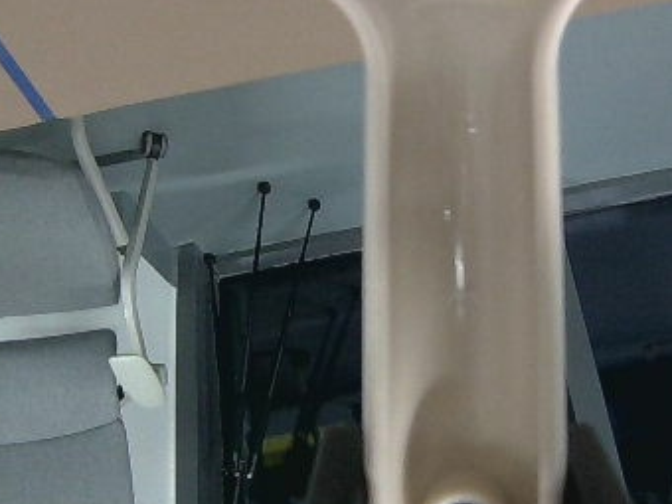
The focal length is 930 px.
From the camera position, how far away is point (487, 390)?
0.136 meters

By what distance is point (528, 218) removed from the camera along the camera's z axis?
0.450 ft

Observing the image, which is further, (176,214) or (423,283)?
(176,214)

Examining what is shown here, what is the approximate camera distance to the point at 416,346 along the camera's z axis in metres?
0.139

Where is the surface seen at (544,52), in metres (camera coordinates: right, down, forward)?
(0.032, -0.031, 0.141)

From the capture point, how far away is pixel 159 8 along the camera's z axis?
1.777 ft

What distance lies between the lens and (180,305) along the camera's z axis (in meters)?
1.896

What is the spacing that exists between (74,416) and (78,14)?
97.1cm

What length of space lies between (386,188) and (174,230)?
183.2 cm

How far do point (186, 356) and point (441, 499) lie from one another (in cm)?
172.6

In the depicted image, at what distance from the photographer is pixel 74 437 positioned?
1403 millimetres

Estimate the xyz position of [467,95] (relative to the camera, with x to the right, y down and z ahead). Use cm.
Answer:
(2.0, -2.4, 14.2)

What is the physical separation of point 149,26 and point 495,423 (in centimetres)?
46.4

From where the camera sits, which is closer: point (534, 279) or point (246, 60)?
point (534, 279)

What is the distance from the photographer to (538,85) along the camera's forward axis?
5.50 inches

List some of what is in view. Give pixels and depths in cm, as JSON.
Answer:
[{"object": "beige dustpan", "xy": [463, 190], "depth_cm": 14.0}]

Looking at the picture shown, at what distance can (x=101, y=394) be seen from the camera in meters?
1.415

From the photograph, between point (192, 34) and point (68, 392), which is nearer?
point (192, 34)
